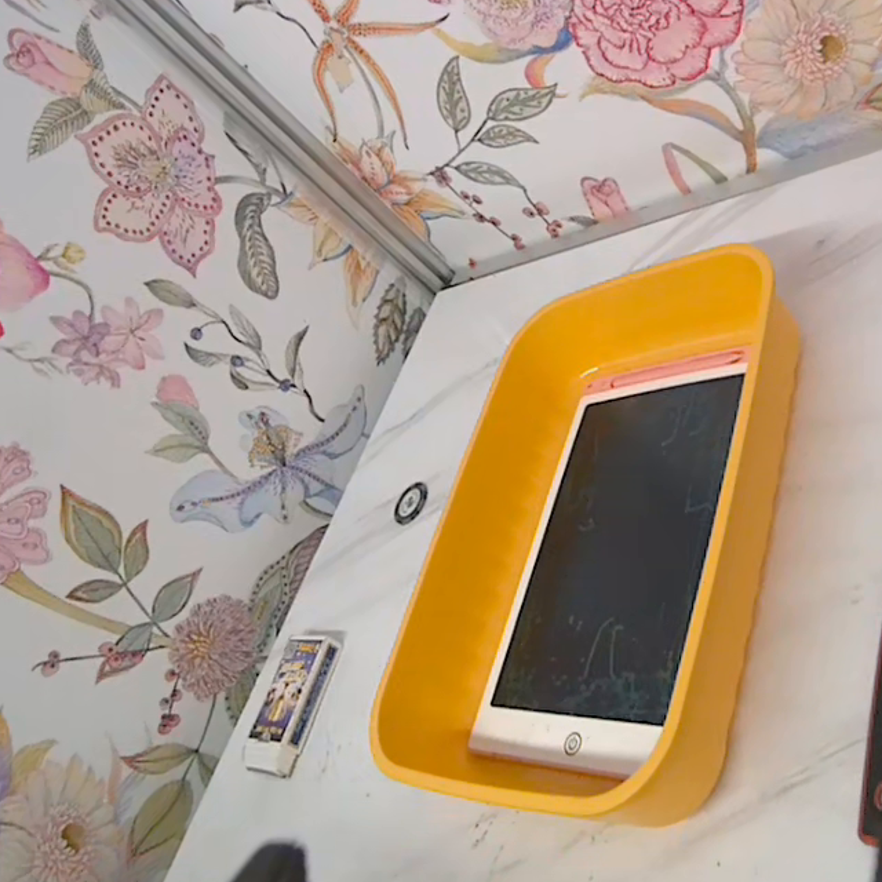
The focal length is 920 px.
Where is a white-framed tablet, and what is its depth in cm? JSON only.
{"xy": [604, 609], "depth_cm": 60.8}
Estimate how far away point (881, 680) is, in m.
0.465
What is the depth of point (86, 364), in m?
0.839
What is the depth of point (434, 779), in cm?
52.8
